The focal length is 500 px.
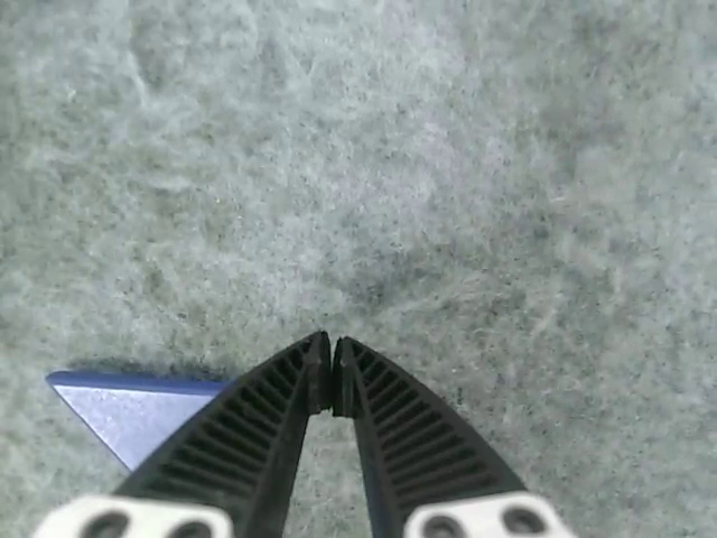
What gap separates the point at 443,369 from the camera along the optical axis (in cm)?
15.0

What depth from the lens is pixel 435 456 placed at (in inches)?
3.52

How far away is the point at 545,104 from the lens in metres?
0.15

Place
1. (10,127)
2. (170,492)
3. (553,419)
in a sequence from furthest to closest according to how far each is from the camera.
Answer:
(553,419) → (10,127) → (170,492)

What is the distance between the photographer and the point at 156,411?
13.1 centimetres

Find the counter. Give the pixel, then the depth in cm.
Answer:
(448, 169), 14.8 cm

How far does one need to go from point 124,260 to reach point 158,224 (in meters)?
0.01

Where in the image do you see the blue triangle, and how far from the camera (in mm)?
(124, 408), 131 mm

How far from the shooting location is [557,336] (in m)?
0.15

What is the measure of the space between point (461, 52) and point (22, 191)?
0.416 feet

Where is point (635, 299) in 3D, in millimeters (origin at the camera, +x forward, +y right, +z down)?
(156, 82, 9)

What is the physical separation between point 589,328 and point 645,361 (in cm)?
2.2

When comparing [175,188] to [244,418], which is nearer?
[244,418]

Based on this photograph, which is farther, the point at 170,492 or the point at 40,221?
the point at 40,221

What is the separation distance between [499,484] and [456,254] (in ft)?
0.26

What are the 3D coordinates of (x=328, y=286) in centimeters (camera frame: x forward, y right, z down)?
(14.6, -1.2, 0.5)

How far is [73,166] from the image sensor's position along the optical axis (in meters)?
0.14

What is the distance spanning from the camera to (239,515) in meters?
0.08

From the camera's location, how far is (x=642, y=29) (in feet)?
0.50
